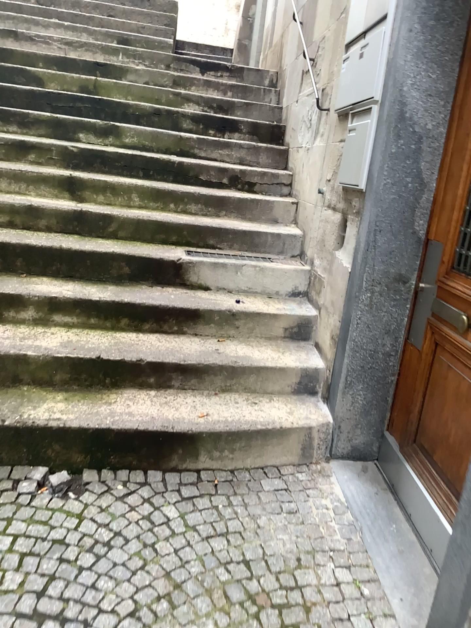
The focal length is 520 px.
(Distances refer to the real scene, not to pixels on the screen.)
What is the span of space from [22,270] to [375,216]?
5.73ft

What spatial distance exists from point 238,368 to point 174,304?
0.47m

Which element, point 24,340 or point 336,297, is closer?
point 24,340

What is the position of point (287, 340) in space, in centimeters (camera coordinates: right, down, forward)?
(26, 17, 260)

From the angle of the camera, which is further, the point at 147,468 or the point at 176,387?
the point at 176,387

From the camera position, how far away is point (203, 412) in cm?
216

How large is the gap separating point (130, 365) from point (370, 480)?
1.13m

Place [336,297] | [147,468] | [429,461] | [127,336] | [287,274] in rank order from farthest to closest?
[287,274], [336,297], [127,336], [147,468], [429,461]

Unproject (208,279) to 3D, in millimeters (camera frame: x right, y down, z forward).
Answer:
(-140, -147, 2793)

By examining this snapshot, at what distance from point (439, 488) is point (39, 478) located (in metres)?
1.41

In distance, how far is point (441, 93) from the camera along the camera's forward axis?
190 cm

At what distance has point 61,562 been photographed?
1570mm

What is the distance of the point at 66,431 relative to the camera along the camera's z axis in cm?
198

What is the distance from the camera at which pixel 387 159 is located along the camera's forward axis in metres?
1.98

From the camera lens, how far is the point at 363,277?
2117 millimetres

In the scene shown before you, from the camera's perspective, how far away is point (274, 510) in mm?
1910

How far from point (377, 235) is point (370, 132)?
0.40 m

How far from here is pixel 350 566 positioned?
167 centimetres

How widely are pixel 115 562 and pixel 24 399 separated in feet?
2.58

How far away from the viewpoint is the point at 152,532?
5.68ft

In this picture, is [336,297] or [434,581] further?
[336,297]

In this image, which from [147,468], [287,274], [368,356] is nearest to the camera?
[147,468]

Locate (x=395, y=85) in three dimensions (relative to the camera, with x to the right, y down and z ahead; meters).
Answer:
(0.59, -0.81, 1.92)
